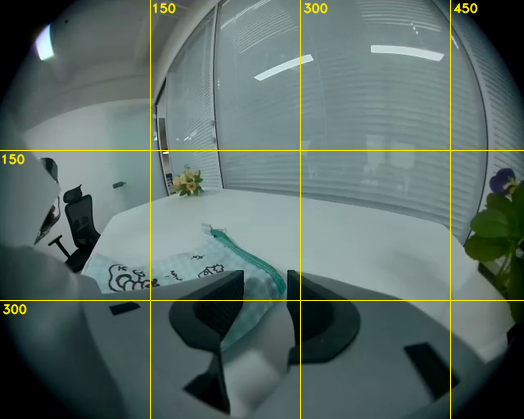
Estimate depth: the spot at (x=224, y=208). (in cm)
Looks like 37.9cm.
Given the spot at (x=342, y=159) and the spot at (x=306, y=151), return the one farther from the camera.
I think the spot at (x=306, y=151).
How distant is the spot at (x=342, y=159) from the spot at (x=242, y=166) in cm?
About 42.1cm, straight-line.
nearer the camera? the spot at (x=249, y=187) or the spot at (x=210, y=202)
Pretty sure it's the spot at (x=210, y=202).
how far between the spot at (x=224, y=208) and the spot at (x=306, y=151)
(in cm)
They're about 32.3cm apart.
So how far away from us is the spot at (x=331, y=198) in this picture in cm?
Its depth is about 37.8cm.
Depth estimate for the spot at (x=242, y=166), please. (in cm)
Roughly 56.7cm from the viewpoint.
